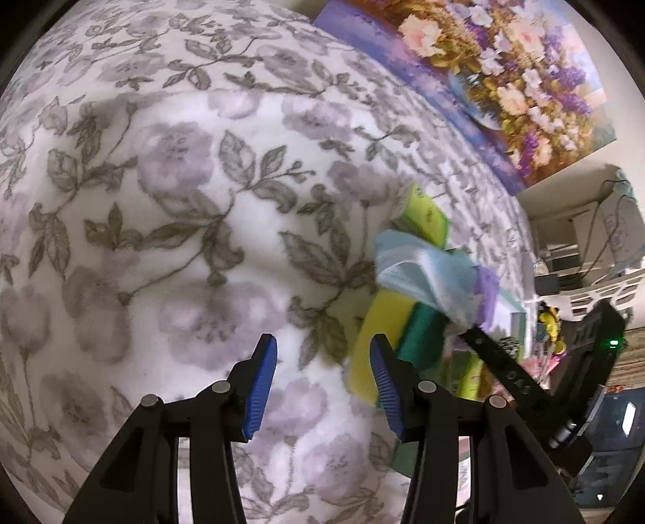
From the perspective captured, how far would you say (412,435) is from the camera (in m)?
0.061

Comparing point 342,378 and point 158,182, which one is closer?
point 158,182

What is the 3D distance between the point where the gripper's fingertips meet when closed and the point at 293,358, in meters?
0.040

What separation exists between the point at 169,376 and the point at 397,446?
20.7cm

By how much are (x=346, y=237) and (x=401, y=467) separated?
0.718 ft

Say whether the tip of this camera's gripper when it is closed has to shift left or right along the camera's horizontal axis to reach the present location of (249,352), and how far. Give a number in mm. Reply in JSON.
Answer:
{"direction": "left", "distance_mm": 45}

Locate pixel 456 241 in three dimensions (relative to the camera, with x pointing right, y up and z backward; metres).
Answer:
(0.172, 0.046, -0.281)

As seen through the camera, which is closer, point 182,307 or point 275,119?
point 182,307

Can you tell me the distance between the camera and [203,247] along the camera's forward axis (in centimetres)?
14.2

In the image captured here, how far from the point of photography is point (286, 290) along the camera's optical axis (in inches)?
6.52

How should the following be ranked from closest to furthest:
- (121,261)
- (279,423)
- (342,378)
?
1. (121,261)
2. (279,423)
3. (342,378)

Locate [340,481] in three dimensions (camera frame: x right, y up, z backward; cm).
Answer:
(1.7, -17.5, -15.8)

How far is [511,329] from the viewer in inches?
13.93

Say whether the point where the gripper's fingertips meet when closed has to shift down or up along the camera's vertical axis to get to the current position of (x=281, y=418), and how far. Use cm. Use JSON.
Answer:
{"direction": "down", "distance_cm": 6.2}

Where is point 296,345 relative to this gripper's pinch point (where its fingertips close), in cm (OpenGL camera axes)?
(-1.6, -1.2, -3.3)

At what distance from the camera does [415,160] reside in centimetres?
26.8

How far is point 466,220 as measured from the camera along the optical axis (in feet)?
1.011

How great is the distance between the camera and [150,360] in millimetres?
116

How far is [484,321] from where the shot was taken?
0.760 ft

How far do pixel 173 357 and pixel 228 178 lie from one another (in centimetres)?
12.4

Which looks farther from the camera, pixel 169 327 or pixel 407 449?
pixel 407 449

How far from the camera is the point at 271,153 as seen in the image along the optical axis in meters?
0.175

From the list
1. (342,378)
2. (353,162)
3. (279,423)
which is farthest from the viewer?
(353,162)

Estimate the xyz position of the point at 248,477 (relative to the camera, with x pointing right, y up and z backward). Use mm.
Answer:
(-52, -142, -127)

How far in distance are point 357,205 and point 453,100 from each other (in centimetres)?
35.6

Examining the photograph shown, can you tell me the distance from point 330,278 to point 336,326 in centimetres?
3.6

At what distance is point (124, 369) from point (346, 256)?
179 mm
